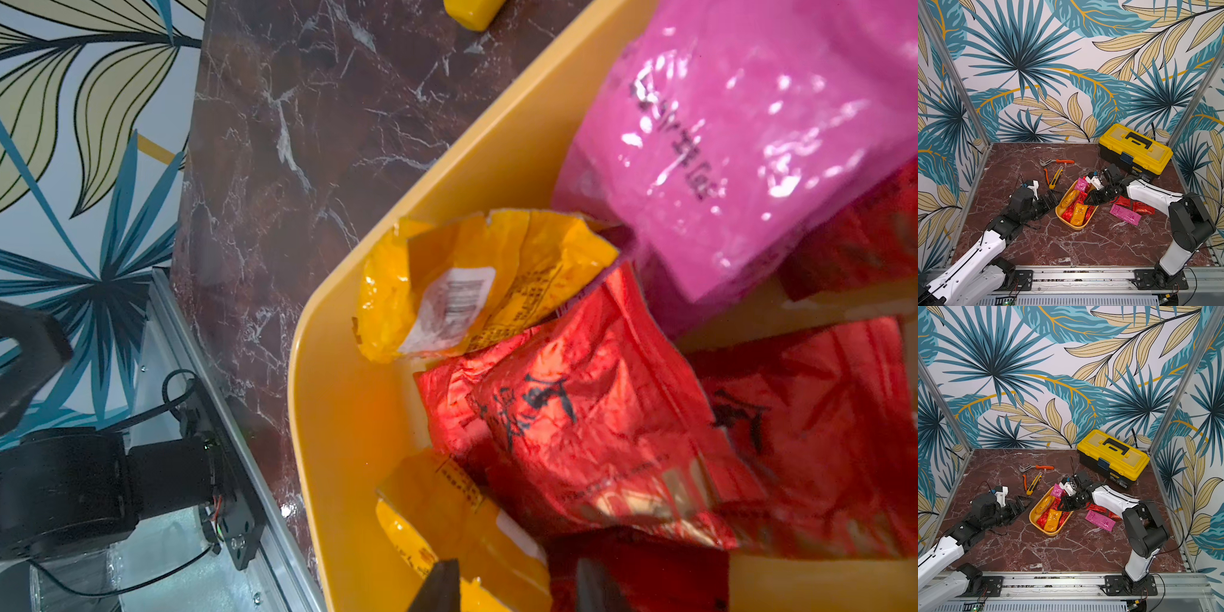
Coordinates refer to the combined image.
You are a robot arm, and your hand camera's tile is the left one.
Q: How far ahead, along the approach direction, is the orange bag located at (467, 526) from the gripper fingers?
A: 1.9 centimetres ahead.
Q: Gripper needs to go left or right to reach the orange bag located at (467, 526)?
A: Easy: left.
